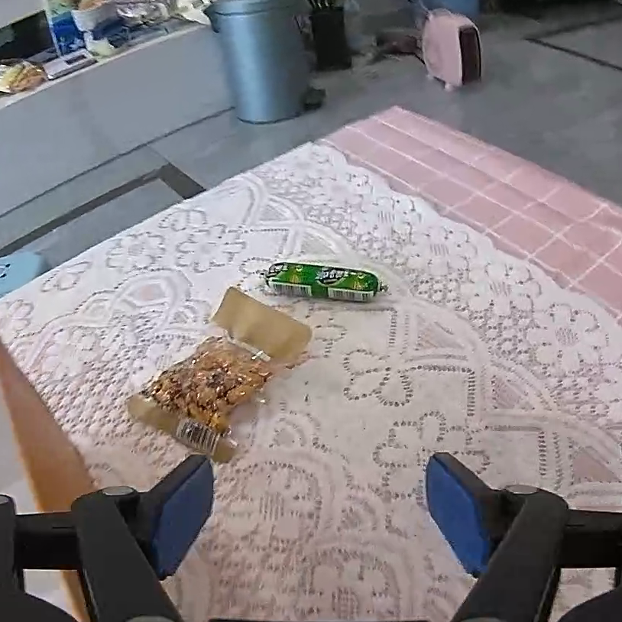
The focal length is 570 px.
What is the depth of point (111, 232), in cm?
128.7
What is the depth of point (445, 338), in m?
0.372
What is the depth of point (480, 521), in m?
0.099
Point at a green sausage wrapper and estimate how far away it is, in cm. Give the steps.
Pixel: (323, 279)
Opposite edges: (261, 274), (384, 288)
Size in the image = sqrt((384 - 261)**2 + (288 - 274)**2) = 124 px
Actual size ~ 9.0 cm
Depth = focal length * actual size / size in the image = 570 * 9.0 / 124 = 41.4 cm
